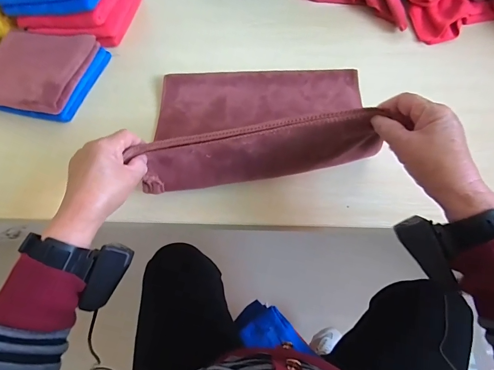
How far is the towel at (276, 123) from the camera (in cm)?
44.8
